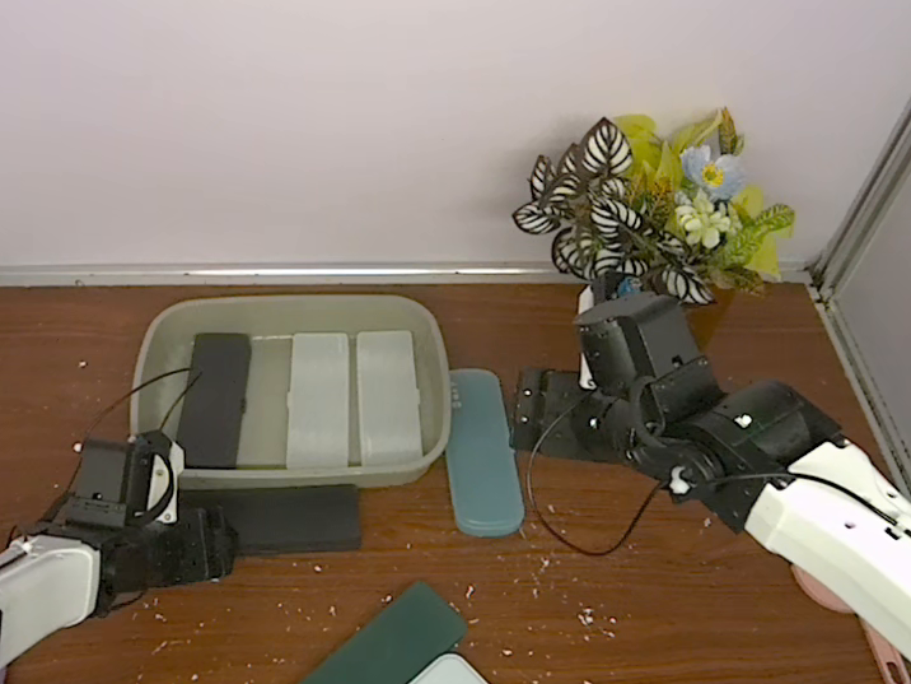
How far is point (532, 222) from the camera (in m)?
0.98
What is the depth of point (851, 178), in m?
1.13
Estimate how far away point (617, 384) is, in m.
0.60
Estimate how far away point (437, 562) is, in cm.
96.8
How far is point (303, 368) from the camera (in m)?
1.11
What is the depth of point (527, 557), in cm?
97.4
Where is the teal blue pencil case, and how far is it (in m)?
(484, 455), 1.040 m
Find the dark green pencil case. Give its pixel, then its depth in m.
(398, 647), 0.898 m
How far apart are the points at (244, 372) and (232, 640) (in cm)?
34.1
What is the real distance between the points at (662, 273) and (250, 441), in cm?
48.5
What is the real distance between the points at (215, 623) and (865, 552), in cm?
62.4
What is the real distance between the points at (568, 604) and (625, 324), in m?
0.45
